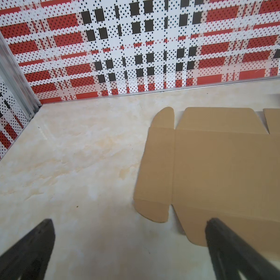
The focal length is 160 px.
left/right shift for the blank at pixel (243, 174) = Right by 159 millimetres.
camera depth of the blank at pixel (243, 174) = 220 millimetres.
